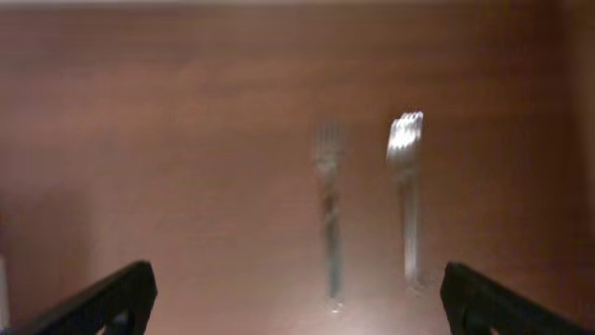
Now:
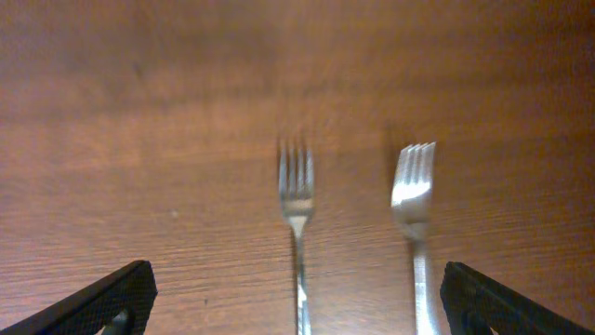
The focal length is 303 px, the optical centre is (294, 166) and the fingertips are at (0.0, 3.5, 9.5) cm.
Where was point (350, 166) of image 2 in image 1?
[363, 133]
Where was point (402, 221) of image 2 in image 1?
[395, 172]
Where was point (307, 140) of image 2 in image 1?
[333, 117]
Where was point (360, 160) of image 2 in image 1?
[369, 129]
